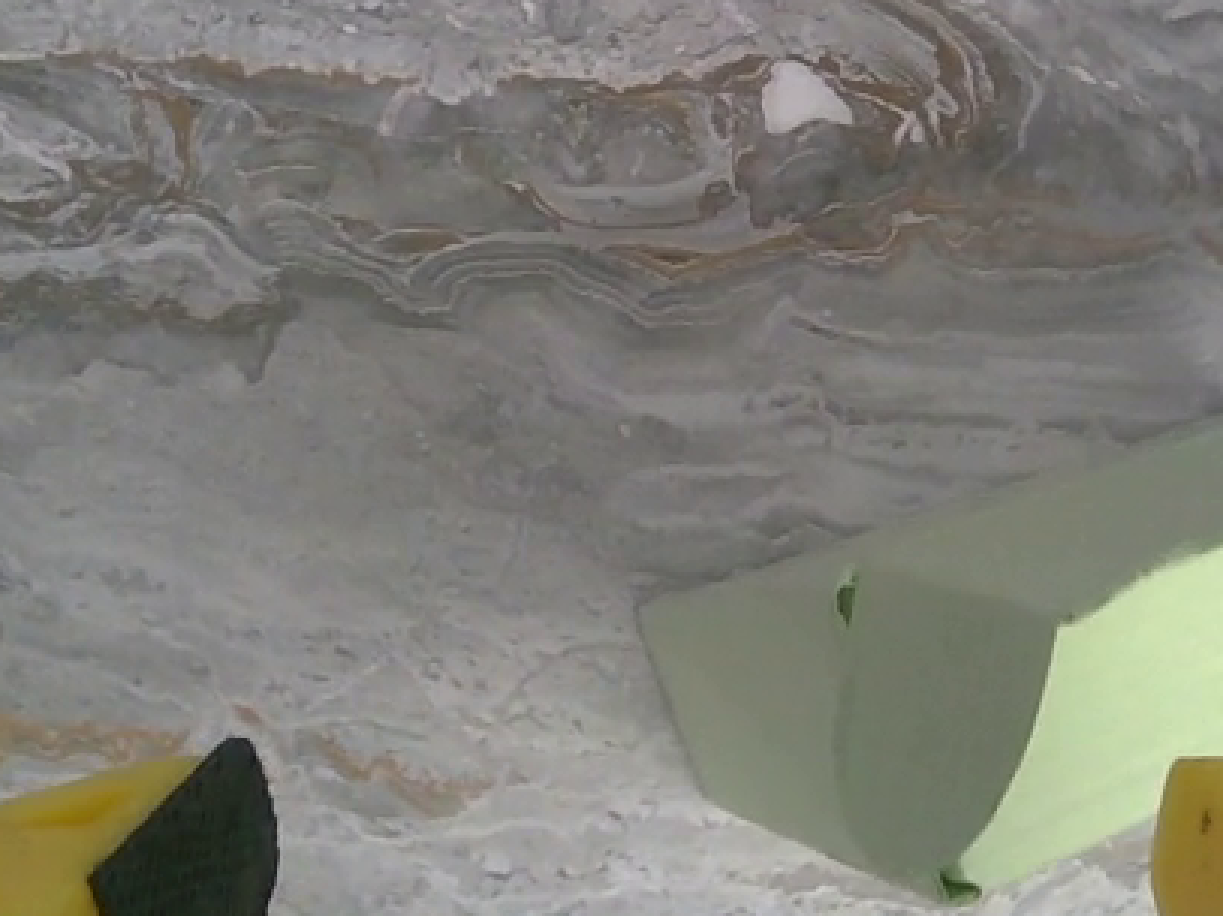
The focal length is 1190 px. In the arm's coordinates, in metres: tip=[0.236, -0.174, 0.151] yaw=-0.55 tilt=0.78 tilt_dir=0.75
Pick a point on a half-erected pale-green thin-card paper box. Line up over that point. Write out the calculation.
Half-erected pale-green thin-card paper box: pixel (950, 700)
Where the gripper would land: (511, 778)
Gap right in the picture: about 0.037 m
Gap up in the picture: about 0.011 m
Picture right, in the arm's axes = (cos(yaw), sin(yaw)) = (cos(-0.55), sin(-0.55)) = (0.853, -0.523)
Picture up, in the arm's axes = (-sin(yaw), cos(yaw)) = (0.523, 0.853)
Move = gap right * picture right + gap up * picture up = 0.037 * (0.853, -0.523) + 0.011 * (0.523, 0.853) = (0.037, -0.010) m
New position = tip + move = (0.236, -0.174) + (0.037, -0.010) = (0.273, -0.184) m
Length of the move = sqrt(0.037^2 + (-0.010)^2) = 0.038 m
Lined up to begin with (within 0.02 m)? 0.038 >= 0.02, so no
